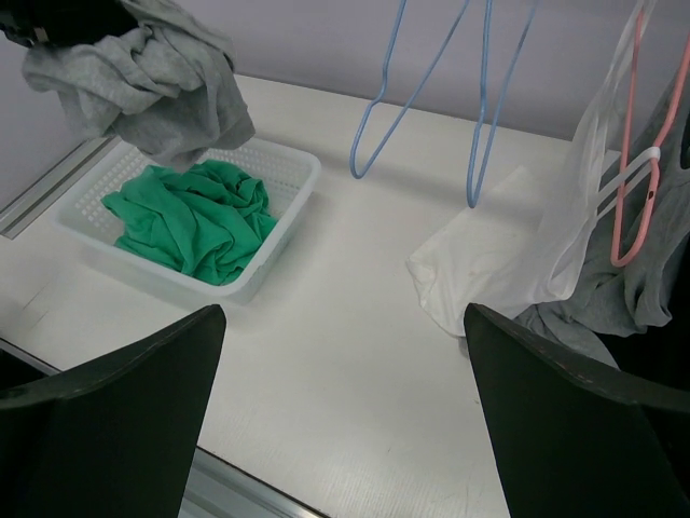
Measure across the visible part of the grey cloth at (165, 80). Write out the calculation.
Actual size ≈ 16.9 cm
Endpoints: (74, 130), (230, 45)
Size in the image = √((230 - 74)² + (130 - 45)²) = 178 px
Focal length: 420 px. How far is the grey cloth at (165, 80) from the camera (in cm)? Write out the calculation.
Distance from the camera = focal length · actual size / size in the image = 420 · 16.9 / 178 = 39.9 cm
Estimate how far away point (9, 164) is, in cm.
80.7
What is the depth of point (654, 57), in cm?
63.4
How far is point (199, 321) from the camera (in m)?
0.128
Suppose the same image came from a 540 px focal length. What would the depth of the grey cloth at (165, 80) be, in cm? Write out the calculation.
Distance from the camera = focal length · actual size / size in the image = 540 · 16.9 / 178 = 51.3 cm
